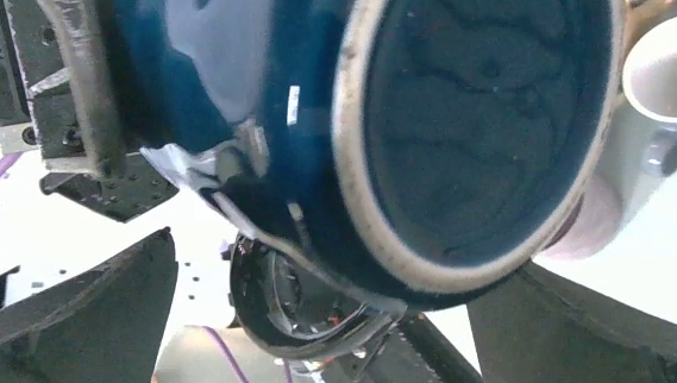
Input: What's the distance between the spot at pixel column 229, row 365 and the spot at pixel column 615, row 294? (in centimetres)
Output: about 52.9 cm
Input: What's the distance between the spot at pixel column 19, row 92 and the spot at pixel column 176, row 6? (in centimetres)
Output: about 11.0 cm
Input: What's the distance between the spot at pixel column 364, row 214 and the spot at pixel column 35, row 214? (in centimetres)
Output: about 29.7 cm
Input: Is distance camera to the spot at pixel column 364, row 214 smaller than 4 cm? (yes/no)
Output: no
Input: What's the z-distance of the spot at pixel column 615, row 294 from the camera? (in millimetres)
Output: about 400 mm
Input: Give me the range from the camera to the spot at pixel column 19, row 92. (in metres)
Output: about 0.163 m
